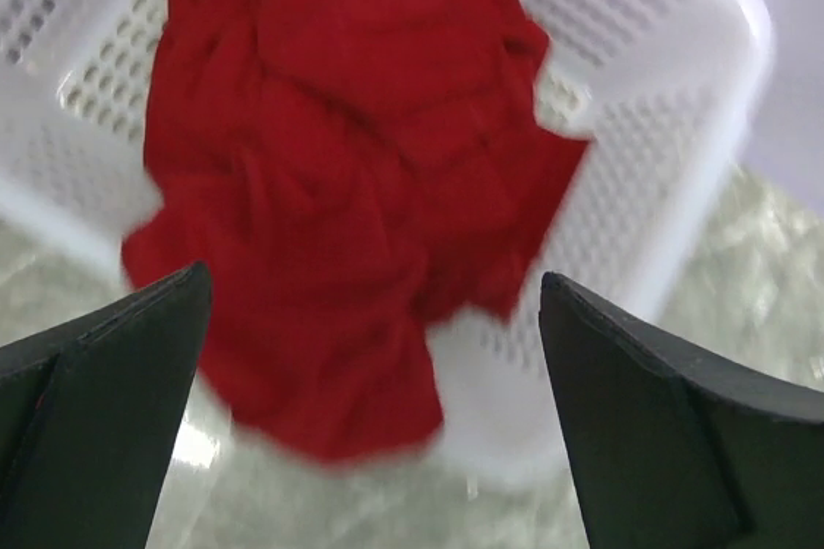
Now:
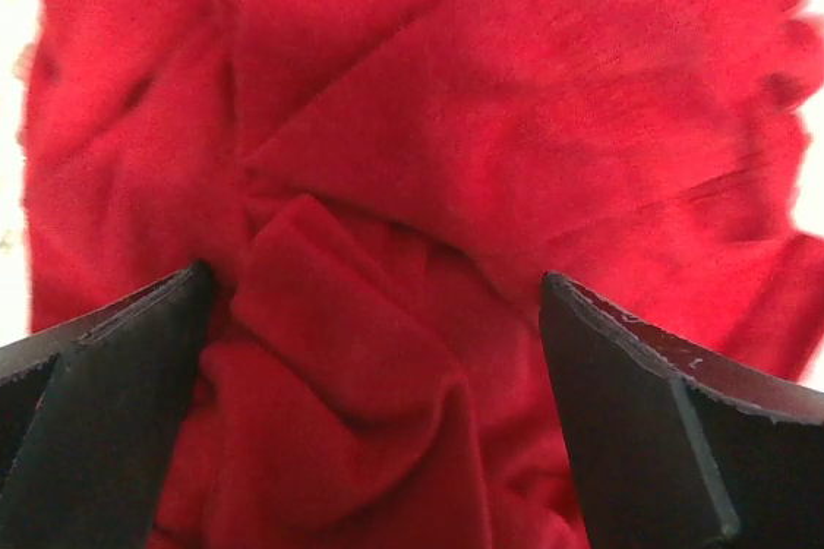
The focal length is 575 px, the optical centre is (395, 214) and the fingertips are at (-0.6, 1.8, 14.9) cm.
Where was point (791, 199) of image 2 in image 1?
[533, 106]
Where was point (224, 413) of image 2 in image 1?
[248, 175]
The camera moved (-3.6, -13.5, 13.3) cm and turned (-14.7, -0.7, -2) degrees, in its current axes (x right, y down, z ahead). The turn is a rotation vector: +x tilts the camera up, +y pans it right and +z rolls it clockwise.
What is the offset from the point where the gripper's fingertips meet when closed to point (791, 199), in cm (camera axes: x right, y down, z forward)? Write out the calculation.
In image 1: (533, 106)
Lens distortion: small
Corrected for the turn = (533, 106) rotated by (14.7, 0.7, 2) degrees = (560, -53)
Disparity in y = -53 − 199 = -252 px
Pixels from centre = -53 − 214 = -267 px
Depth = (focal length × move down − pixels from centre × move ahead) ÷ disparity = (575 × (-13.5) − (-267) × 13.3) ÷ (-252) = (-7762.5 − (-3551.1)) ÷ (-252) = -4211.4 ÷ (-252) = 16.7 cm
Right of the camera = (x − centre x) × depth ÷ focal length = (791 − 395) × 16.7 ÷ 575 = 11.5 cm
Down from the camera = (y − centre y) × depth ÷ focal length = (199 − 214) × 16.7 ÷ 575 = -0.4 cm
From the fingertips = (right, down, depth) − fingertips = (11.5, -0.4, 16.7) − (-0.6, 1.8, 14.9) = (12.1, -2.2, 1.8) cm
Between the fingers? no
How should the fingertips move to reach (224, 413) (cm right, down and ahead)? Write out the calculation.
In image 1: (248, 175)
Lens distortion: small
Corrected for the turn = (248, 175) rotated by (14.7, 0.7, 2) degrees = (252, 16)
Disparity in y = 16 − 413 = -397 px
Pixels from centre = 16 − 214 = -198 px
Depth = (focal length × move down − pixels from centre × move ahead) ÷ disparity = (575 × (-13.5) − (-198) × 13.3) ÷ (-397) = (-7762.5 − (-2633.4)) ÷ (-397) = -5129.1 ÷ (-397) = 12.9 cm
Right of the camera = (x − centre x) × depth ÷ focal length = (224 − 395) × 12.9 ÷ 575 = -3.8 cm
Down from the camera = (y − centre y) × depth ÷ focal length = (413 − 214) × 12.9 ÷ 575 = 4.5 cm
From the fingertips = (right, down, depth) − fingertips = (-3.8, 4.5, 12.9) − (-0.6, 1.8, 14.9) = (-3.2, 2.7, -2.0) cm
Between the fingers? maybe
